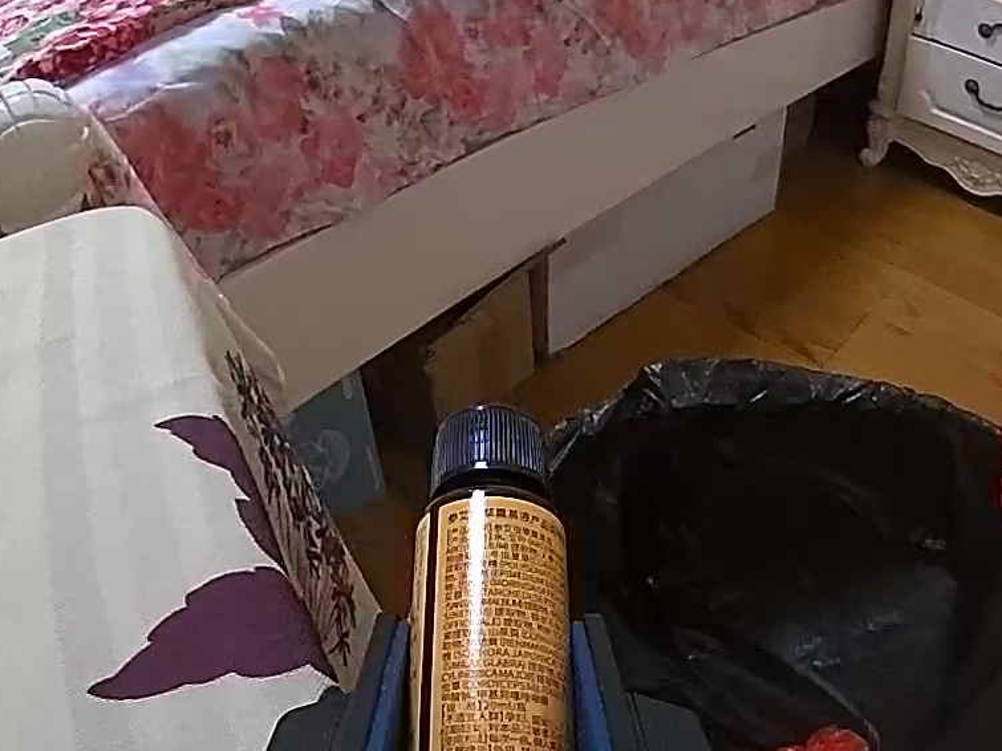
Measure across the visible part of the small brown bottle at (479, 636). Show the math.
True span ≈ 2.1 cm
Edges: (412, 636), (568, 636)
Span in the image = 568 - 412 = 156 px
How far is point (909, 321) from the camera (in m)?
1.229
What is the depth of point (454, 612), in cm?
10.9
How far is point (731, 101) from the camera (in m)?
1.122
